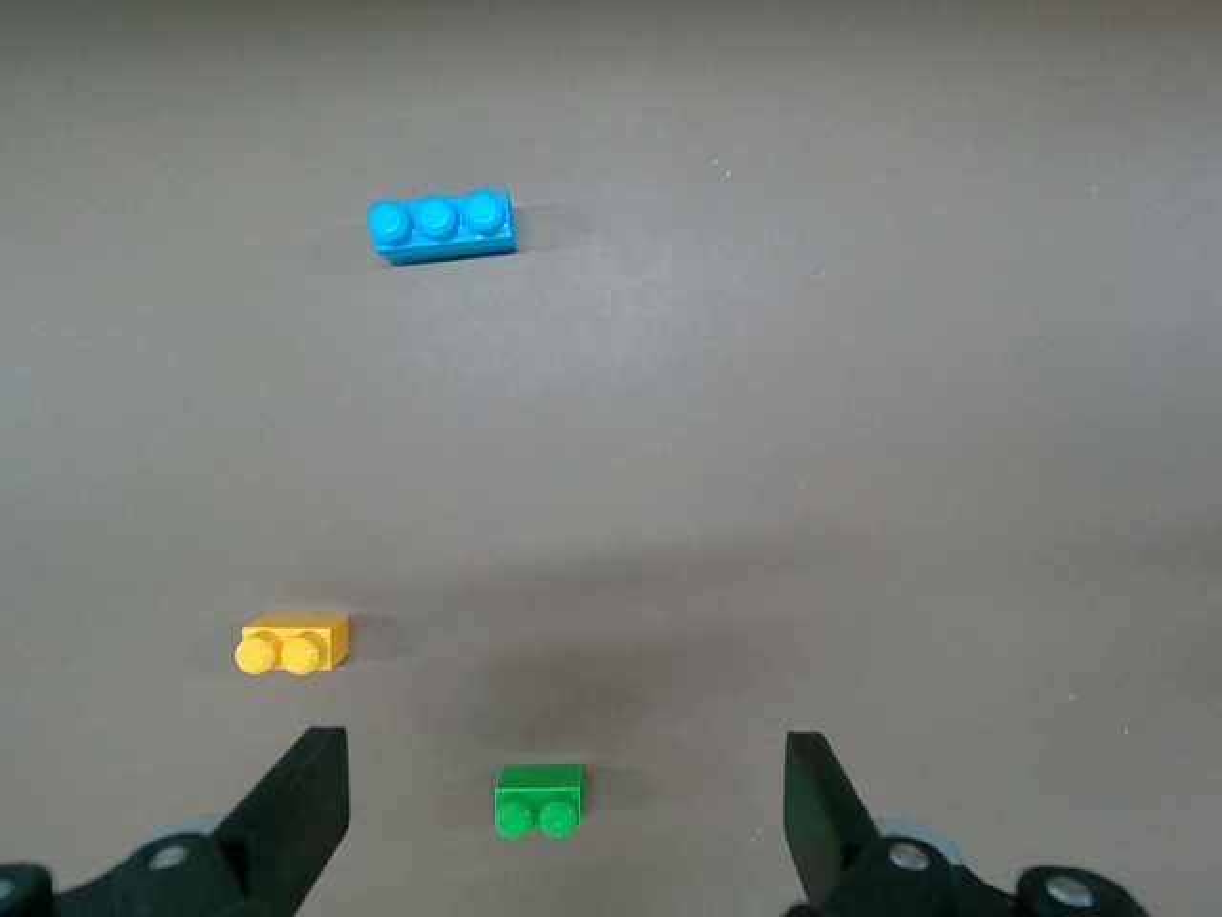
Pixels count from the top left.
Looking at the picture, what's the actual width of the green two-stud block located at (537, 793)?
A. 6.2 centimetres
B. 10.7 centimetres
A.
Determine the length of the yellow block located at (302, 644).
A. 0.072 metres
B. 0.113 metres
A.
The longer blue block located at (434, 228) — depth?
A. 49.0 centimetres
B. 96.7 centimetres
A.
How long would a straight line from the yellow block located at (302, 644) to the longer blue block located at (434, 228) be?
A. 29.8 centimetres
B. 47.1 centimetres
A.
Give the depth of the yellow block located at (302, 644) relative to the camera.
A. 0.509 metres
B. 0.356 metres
A.
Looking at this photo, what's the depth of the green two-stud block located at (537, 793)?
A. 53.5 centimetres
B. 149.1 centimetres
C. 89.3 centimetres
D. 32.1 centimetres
A.
